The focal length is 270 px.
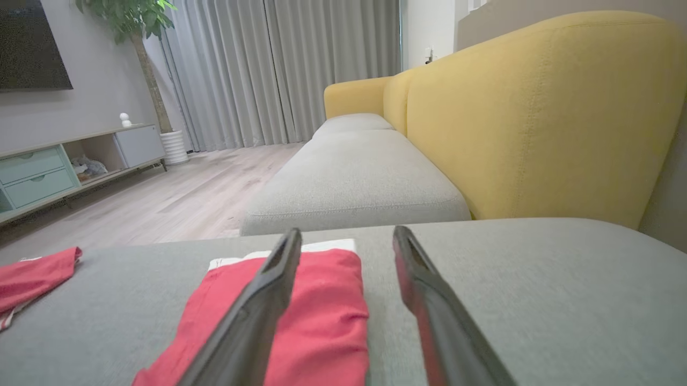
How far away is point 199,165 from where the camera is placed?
9.407ft

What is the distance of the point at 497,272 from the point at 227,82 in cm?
397.2

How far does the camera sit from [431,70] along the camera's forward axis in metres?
1.045

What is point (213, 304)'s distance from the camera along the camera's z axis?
0.224 metres

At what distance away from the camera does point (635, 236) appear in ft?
1.156

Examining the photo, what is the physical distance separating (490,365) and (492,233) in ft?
1.180

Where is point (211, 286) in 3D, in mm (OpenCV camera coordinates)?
(-124, 67, 245)

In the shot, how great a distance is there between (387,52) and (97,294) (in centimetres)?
367.8

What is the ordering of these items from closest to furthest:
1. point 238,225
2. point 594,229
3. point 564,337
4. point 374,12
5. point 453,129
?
point 564,337 < point 594,229 < point 453,129 < point 238,225 < point 374,12

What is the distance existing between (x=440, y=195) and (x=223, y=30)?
3769mm

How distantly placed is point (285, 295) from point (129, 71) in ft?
12.628

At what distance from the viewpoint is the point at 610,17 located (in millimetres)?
409

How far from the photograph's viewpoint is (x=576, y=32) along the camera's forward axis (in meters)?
0.411

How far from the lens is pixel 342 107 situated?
280.3 centimetres

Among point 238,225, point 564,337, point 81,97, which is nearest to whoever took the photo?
point 564,337

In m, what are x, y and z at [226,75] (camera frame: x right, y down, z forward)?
(-1.519, -1.792, 3.370)

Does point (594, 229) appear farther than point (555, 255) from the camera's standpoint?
Yes

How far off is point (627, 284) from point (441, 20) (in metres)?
1.999

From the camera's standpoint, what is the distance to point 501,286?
10.44 inches

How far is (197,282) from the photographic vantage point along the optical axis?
31.6cm

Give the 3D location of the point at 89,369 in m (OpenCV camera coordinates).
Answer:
(-0.221, 0.135, 0.217)

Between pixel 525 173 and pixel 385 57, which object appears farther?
pixel 385 57
